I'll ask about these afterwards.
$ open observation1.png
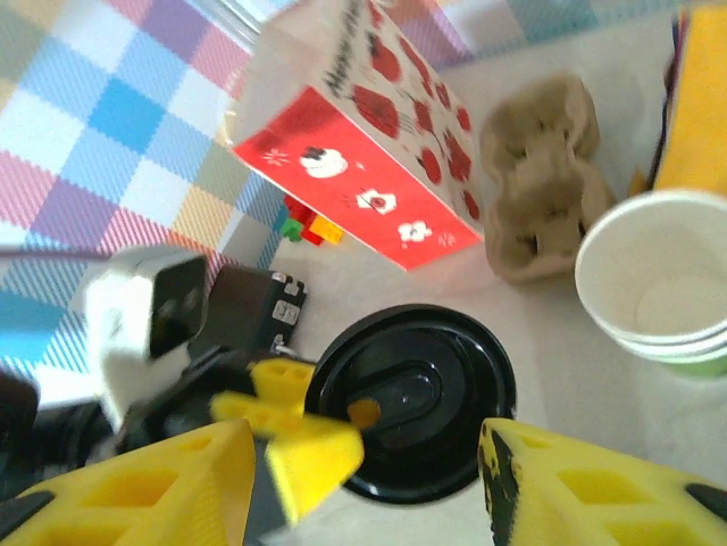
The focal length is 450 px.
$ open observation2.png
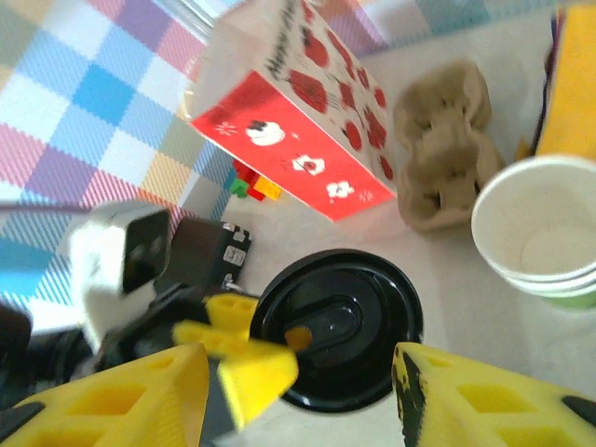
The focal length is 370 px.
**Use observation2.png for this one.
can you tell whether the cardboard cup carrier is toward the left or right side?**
Right

